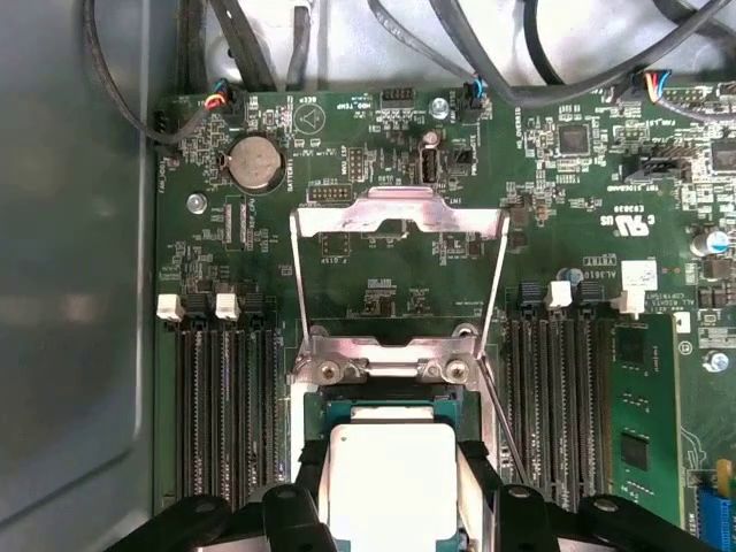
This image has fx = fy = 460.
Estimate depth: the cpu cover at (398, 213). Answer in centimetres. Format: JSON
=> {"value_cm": 12.5}
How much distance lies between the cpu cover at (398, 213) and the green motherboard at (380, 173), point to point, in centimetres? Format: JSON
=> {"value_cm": 5.6}
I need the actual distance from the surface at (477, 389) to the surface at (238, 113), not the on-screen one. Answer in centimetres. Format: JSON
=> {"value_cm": 13.5}
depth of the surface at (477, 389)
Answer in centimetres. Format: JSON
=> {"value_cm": 16.8}
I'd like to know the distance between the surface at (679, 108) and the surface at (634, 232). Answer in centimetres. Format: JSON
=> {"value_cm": 4.5}
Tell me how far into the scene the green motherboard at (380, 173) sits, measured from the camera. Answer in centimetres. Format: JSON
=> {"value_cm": 17.6}
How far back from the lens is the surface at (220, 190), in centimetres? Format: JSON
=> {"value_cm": 17.7}
